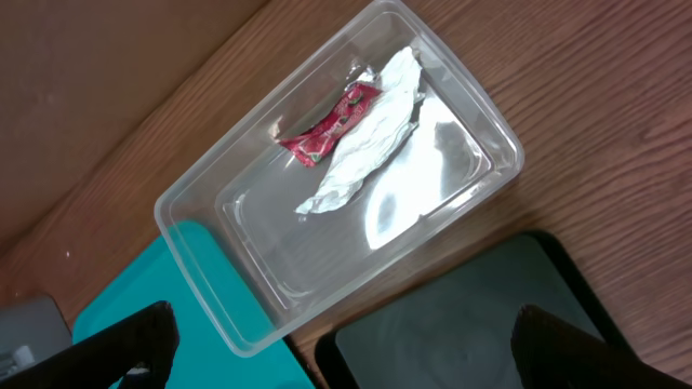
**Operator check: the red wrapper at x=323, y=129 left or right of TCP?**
left

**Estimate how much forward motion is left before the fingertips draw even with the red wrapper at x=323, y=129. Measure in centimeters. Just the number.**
30.3

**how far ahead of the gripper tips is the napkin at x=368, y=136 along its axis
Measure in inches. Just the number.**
11.1

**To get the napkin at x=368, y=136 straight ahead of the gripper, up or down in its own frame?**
down

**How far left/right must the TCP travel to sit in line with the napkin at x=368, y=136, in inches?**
right by 0.9

